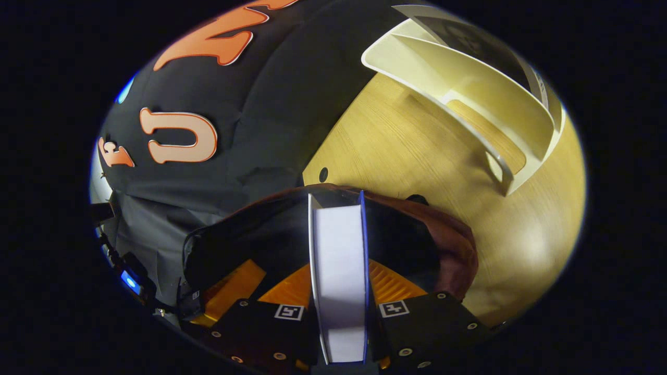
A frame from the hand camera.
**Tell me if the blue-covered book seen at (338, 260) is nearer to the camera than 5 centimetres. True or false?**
False.

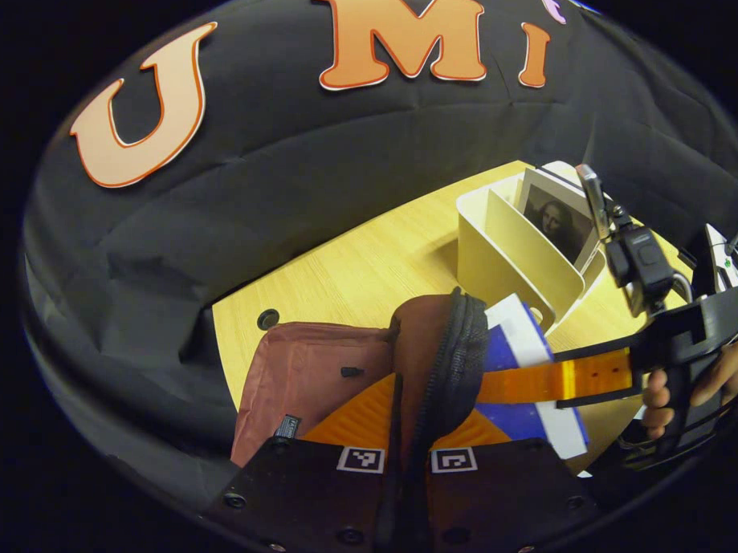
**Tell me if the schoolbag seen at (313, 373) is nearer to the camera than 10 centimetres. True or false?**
False.

